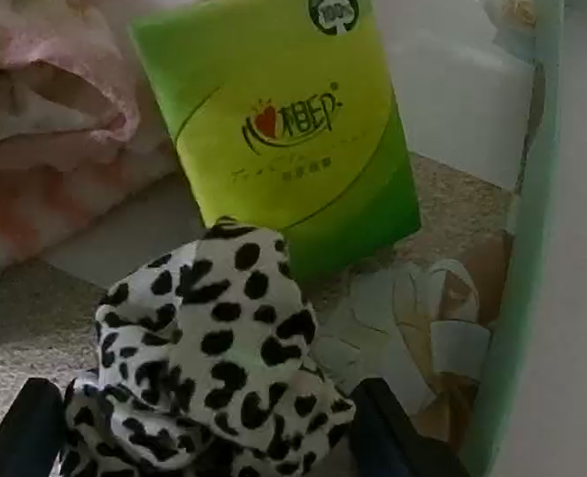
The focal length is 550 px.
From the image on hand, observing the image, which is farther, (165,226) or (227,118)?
(165,226)

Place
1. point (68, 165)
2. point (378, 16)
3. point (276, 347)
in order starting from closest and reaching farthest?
point (276, 347) → point (68, 165) → point (378, 16)

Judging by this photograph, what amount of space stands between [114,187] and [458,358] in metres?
0.10

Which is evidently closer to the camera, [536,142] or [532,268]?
[532,268]

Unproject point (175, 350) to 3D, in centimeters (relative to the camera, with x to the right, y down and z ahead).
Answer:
(-2.0, 1.9, 8.9)

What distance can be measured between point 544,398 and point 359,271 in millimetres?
60

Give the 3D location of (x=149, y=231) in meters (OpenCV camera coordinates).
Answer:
(-0.037, -0.002, 0.137)

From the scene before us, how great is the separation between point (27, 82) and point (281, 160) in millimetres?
53

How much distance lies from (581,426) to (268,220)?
0.10 meters

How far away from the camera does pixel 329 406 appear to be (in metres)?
0.10

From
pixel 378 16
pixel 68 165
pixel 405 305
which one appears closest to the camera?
pixel 68 165

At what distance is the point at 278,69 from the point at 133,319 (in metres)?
0.06

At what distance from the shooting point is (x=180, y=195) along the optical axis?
0.459 ft

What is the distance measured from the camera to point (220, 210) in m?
0.11

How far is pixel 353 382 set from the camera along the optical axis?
0.421ft

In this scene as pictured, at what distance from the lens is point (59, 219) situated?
0.13 meters

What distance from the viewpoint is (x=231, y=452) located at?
0.09m

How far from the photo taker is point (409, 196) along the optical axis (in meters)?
0.12

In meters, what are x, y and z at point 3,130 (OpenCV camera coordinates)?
(-0.059, -0.023, 0.099)

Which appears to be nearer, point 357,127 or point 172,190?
point 357,127

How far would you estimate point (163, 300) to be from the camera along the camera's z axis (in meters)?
0.10

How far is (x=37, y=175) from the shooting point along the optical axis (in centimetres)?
11.7

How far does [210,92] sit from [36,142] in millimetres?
39
